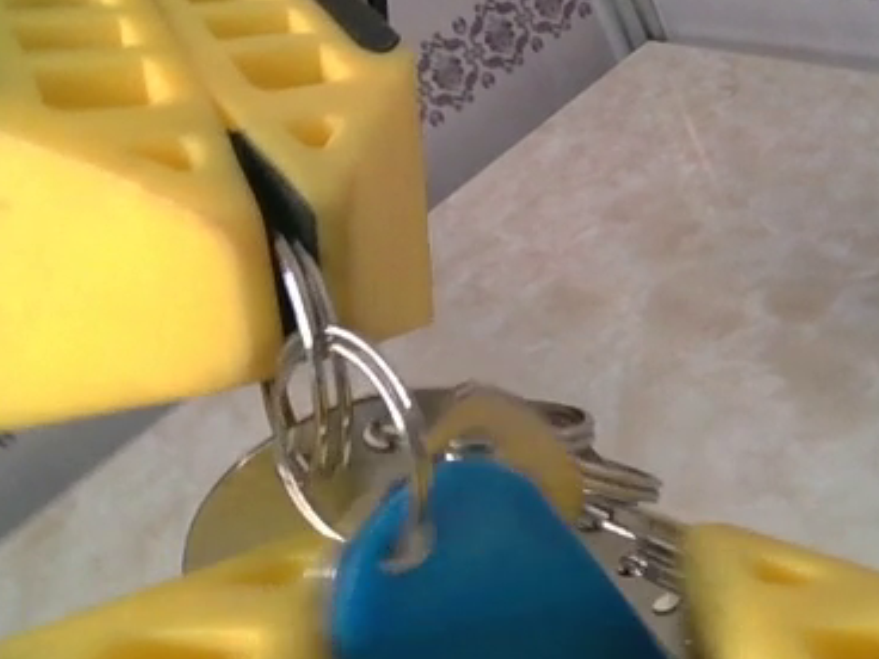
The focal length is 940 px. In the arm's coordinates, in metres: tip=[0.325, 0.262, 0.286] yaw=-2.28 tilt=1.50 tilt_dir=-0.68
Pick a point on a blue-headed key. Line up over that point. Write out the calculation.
Blue-headed key: at (493, 653)
Spot straight below the gripper: (529, 570)
Offset right in the image ≈ 0.000 m
Offset up in the image ≈ -0.013 m
Image right, in the arm's axes = (cos(yaw), sin(yaw)) = (cos(-2.28), sin(-2.28)) = (-0.651, -0.759)
Image up, in the arm's axes = (-sin(yaw), cos(yaw)) = (0.759, -0.651)
Move = offset right × image right + offset up × image up = 0.000 × (-0.651, -0.759) + (-0.013) × (0.759, -0.651) = (-0.010, 0.008) m
Target = tip + move = (0.325, 0.262) + (-0.010, 0.008) = (0.315, 0.270) m
Distance to move = √((-0.010)² + 0.008²) = 0.013 m
Lined up before moving (within 0.02 m)? 0.013 < 0.02, so yes
